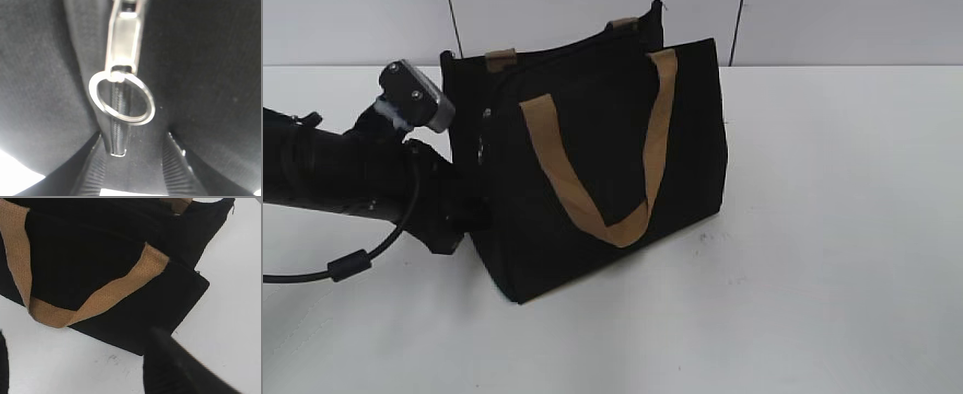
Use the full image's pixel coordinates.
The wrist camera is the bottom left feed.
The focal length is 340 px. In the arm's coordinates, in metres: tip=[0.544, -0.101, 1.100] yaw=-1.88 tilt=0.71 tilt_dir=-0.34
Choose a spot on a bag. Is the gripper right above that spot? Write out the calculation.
Bag: pixel (87, 250)
Spot straight below the gripper: (65, 379)
Error right in the image: about 0.016 m
Error up in the image: about 0.107 m
Image right, in the arm's axes = (cos(yaw), sin(yaw)) = (cos(-1.88), sin(-1.88)) = (-0.304, -0.953)
Image up, in the arm's axes = (-sin(yaw), cos(yaw)) = (0.953, -0.304)
Move = error right * image right + error up * image up = 0.016 * (-0.304, -0.953) + 0.107 * (0.953, -0.304) = (0.097, -0.048) m
Target = tip + move = (0.544, -0.101) + (0.097, -0.048) = (0.641, -0.149) m
Distance to move = sqrt(0.097^2 + (-0.048)^2) = 0.108 m
Lined up (within 0.02 m)? 0.108 >= 0.02, so no
